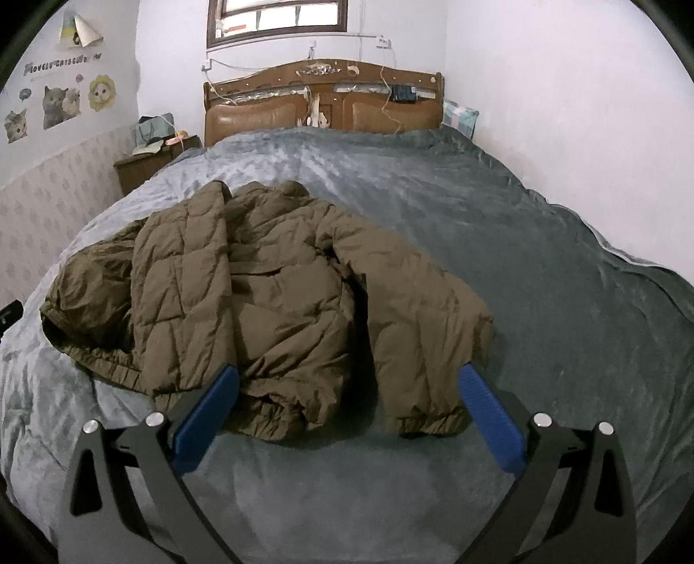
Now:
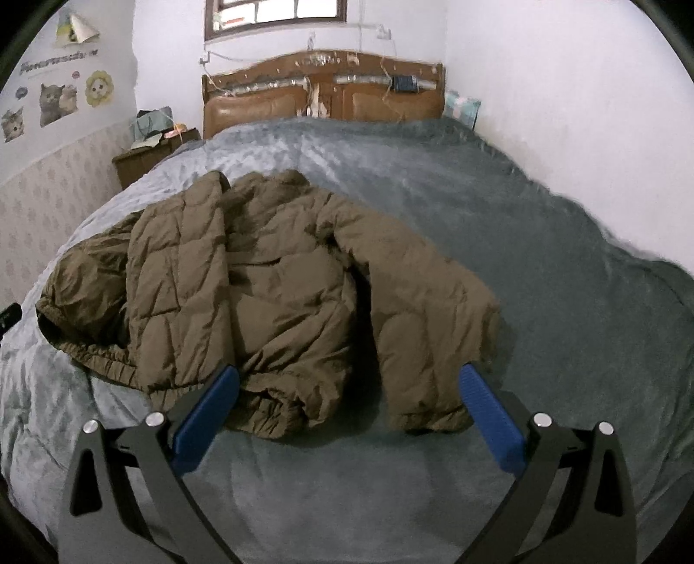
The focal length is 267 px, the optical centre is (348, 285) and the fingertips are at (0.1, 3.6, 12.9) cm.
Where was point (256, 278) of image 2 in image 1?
[258, 288]
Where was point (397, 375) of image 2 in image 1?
[392, 381]
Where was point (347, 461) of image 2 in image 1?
[347, 462]
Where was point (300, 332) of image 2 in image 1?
[300, 339]
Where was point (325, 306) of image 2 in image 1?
[324, 316]
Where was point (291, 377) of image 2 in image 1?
[292, 382]
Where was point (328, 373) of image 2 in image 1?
[327, 379]
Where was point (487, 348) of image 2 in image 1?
[478, 356]
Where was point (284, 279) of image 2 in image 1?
[284, 289]
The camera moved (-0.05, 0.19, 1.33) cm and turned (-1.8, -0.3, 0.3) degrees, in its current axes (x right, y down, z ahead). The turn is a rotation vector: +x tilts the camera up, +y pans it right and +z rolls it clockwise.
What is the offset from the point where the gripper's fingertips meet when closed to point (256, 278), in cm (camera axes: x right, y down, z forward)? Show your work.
Same point in image 1: (258, 288)
Lens distortion: small
Without the rotation = (258, 288) rotated by (1.8, 0.3, -0.3) degrees = (260, 280)
Parallax in x = 260 − 256 = 4 px, too small to triangulate
Depth ≈ 31.5 cm
Right of the camera ≈ -11.2 cm
Down from the camera ≈ -0.9 cm
From the fingertips = (right, down, depth) − fingertips = (-11.2, -0.9, 31.5) − (0.1, 3.6, 12.9) = (-11.3, -4.5, 18.6) cm
Is that point where the fingertips would close? no
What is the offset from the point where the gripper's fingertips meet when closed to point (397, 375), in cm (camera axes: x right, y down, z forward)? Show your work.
Same point in image 1: (392, 381)
Lens distortion: small
Without the rotation = (392, 381) rotated by (1.8, 0.3, -0.3) degrees = (393, 371)
Parallax in x = 393 − 397 = -4 px, too small to triangulate
Depth ≈ 21.0 cm
Right of the camera ≈ 4.1 cm
Down from the camera ≈ 7.5 cm
From the fingertips = (right, down, depth) − fingertips = (4.1, 7.5, 21.0) − (0.1, 3.6, 12.9) = (4.0, 3.9, 8.1) cm
Is that point where the fingertips would close? no
